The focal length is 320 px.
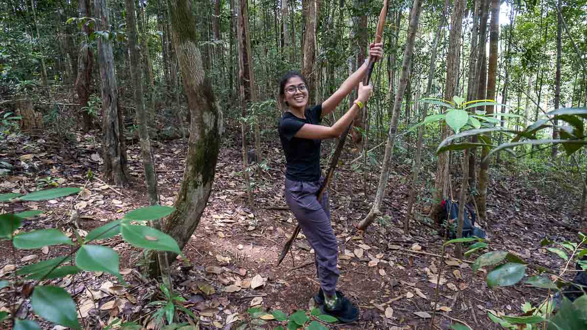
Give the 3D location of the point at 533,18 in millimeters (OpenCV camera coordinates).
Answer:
(7721, -4713, 10391)

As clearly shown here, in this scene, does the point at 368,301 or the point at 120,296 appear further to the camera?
the point at 368,301

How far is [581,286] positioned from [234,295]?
92.2 inches

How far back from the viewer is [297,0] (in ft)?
26.1

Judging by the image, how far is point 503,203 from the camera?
6.52 m

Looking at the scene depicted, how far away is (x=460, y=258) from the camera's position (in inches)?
147

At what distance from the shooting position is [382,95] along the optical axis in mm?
5965

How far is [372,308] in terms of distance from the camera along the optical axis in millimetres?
2729

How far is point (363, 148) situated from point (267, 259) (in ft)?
11.6

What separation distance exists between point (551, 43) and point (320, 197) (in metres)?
13.2

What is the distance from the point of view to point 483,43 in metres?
3.83

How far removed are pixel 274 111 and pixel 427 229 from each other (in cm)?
320

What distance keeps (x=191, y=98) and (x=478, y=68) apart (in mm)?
3210

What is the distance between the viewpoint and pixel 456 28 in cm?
348

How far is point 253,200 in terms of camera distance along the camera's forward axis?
4125 millimetres

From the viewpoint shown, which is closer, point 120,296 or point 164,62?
point 120,296

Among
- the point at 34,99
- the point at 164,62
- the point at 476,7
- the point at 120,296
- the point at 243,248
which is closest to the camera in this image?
the point at 120,296

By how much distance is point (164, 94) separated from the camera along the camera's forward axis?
7.73m

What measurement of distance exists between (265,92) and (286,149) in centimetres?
479

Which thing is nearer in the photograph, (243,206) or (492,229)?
(243,206)

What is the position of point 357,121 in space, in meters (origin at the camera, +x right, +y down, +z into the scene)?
(1.40, -0.95, 7.11)

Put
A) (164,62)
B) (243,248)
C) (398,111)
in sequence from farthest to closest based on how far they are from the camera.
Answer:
1. (164,62)
2. (243,248)
3. (398,111)

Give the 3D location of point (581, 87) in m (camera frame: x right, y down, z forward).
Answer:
(6.79, -1.82, 7.62)
